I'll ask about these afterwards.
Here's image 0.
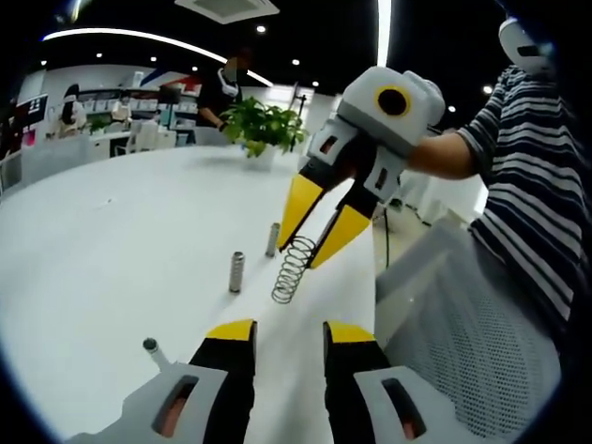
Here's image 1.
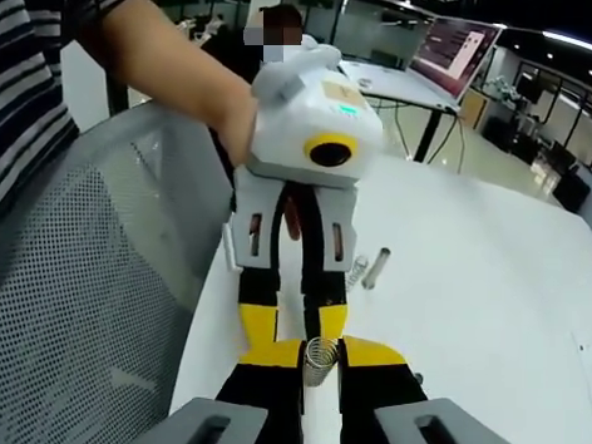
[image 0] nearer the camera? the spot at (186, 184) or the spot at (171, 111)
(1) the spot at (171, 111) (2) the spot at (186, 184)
(2) the spot at (186, 184)

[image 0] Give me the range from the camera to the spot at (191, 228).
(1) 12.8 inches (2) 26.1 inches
(1) 12.8 inches

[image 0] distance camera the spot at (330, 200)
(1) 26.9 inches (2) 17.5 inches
(1) 26.9 inches

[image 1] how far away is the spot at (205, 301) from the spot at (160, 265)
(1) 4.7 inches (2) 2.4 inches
(2) 2.4 inches

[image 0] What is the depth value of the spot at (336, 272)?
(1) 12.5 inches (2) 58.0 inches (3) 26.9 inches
(1) 12.5 inches

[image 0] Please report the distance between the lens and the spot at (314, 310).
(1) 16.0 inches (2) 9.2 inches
(2) 9.2 inches

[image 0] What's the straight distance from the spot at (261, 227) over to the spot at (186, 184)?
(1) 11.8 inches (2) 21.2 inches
(1) 11.8 inches

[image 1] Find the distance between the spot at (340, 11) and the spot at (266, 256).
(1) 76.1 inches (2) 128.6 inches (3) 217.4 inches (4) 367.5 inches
(3) 217.4 inches

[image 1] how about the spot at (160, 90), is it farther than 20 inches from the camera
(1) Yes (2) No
(2) No

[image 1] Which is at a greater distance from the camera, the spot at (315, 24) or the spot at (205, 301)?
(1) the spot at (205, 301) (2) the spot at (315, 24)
(2) the spot at (315, 24)

